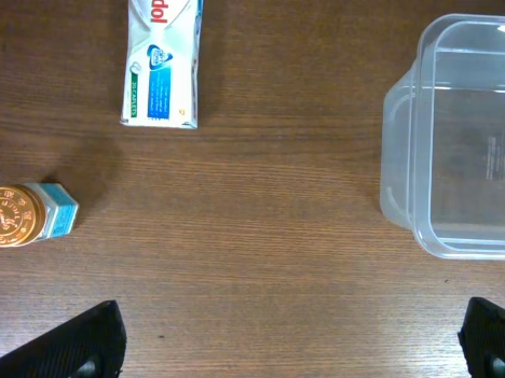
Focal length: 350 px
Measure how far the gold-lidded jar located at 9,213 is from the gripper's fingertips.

21.4 centimetres.

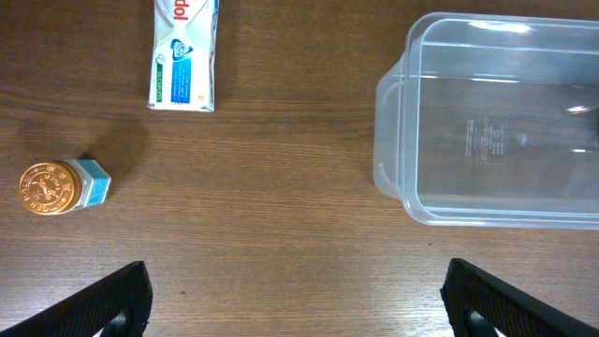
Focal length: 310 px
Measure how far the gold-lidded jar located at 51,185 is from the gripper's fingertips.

21.4 centimetres.

